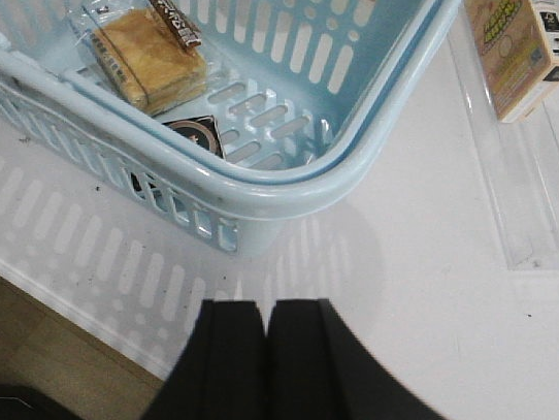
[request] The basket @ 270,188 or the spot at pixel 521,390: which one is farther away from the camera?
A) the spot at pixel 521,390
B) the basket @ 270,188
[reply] A
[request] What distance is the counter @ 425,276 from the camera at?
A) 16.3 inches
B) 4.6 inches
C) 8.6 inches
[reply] A
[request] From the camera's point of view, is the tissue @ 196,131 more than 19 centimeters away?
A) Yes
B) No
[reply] A
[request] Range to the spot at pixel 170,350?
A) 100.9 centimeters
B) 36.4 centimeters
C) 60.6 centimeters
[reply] B
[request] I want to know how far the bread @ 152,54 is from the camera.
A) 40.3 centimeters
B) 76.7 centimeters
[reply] A
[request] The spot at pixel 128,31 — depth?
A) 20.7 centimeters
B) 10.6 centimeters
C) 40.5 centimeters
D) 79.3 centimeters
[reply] C
